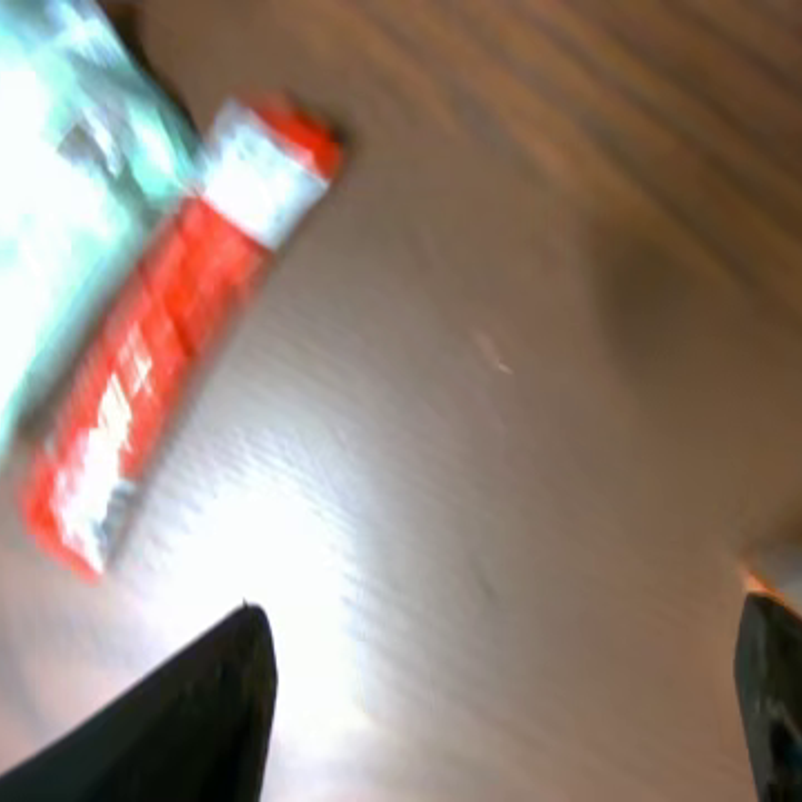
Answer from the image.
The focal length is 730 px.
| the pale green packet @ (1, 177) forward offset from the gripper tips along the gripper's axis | 12.8 centimeters |
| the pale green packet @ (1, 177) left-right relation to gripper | left |
